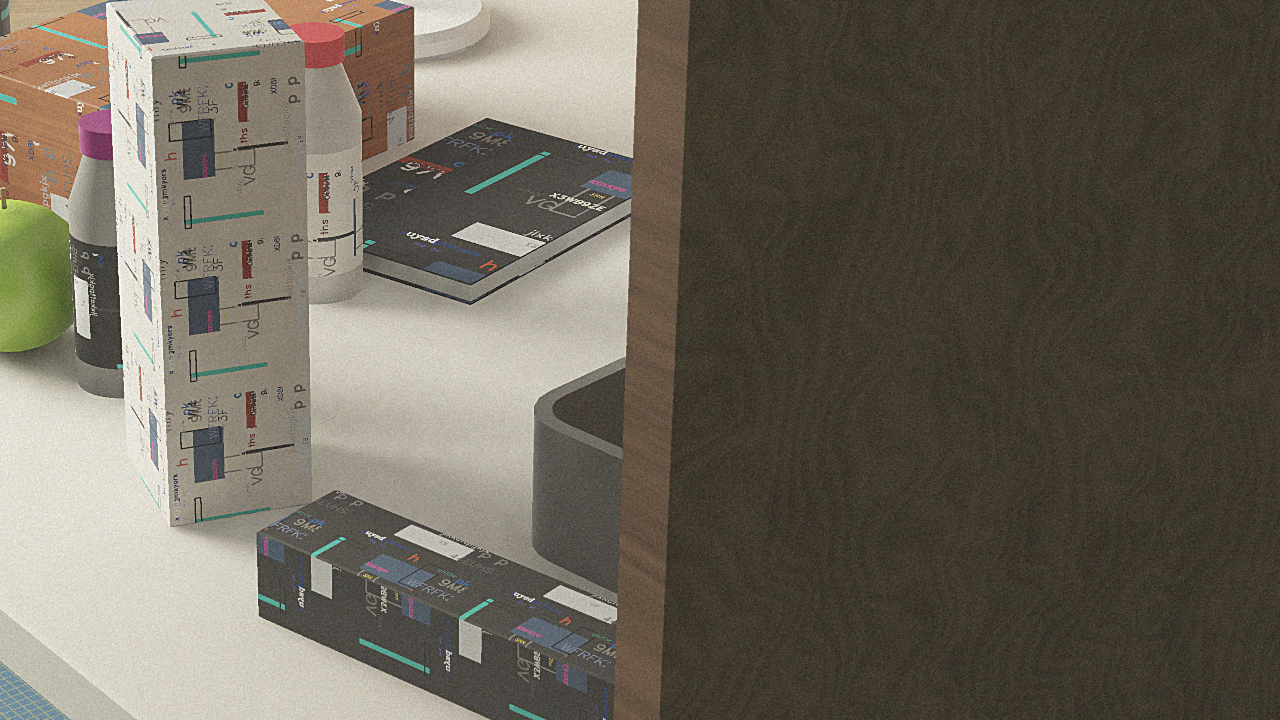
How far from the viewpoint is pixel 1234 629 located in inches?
40.68

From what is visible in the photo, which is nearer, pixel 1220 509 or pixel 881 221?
pixel 881 221

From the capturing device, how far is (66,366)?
4.583 feet

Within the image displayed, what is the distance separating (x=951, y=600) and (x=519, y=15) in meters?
1.014

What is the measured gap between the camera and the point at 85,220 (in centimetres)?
133.3

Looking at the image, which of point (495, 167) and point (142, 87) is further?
point (495, 167)

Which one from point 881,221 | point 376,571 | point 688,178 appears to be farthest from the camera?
point 376,571

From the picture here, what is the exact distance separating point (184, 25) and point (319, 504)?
0.663ft

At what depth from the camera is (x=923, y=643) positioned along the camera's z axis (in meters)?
0.915

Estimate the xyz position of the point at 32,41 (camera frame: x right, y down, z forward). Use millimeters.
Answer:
(-322, -169, 1568)

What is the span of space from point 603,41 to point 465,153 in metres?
0.236

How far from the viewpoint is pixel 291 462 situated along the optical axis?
1.270m

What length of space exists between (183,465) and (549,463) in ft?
0.515

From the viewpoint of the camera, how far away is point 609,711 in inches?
42.94

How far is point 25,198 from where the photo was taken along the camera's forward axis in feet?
5.060

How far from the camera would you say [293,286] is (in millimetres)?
1235

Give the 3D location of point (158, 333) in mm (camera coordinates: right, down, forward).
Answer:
(-199, -11, 1226)

